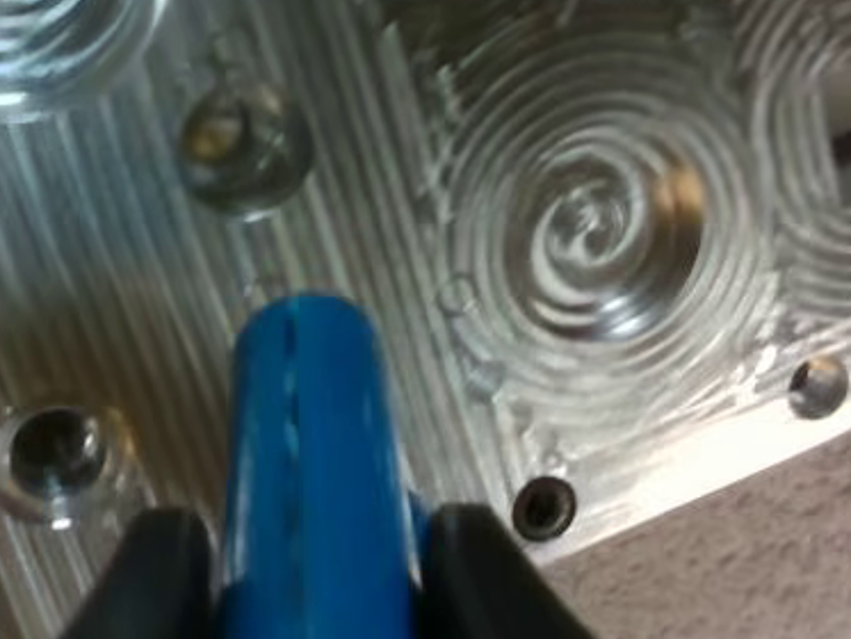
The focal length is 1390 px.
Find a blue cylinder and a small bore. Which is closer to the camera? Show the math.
Blue cylinder: pixel (320, 562), depth ~ 10.2 cm
Small bore: pixel (541, 516), depth ~ 20.8 cm
Depths: 10.2 < 20.8
Closer to the camera: blue cylinder
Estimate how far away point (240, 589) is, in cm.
10.3
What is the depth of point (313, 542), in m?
0.105
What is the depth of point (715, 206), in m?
0.203
